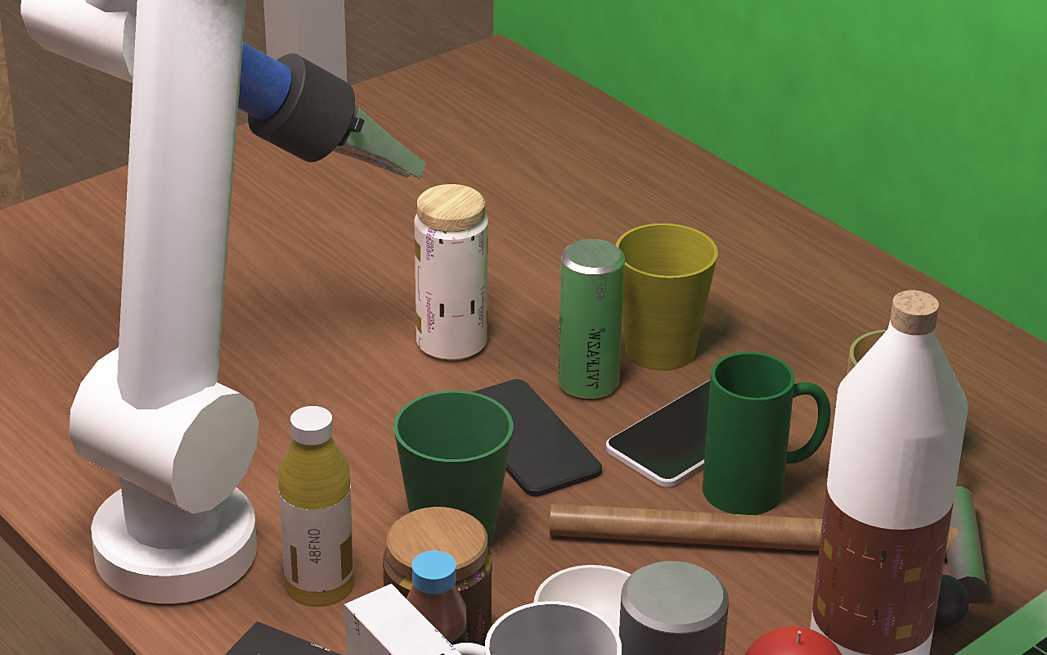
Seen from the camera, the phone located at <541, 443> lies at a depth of 1.81 meters.
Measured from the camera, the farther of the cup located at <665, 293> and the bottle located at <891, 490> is the cup.
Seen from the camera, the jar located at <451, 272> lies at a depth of 1.87 meters.
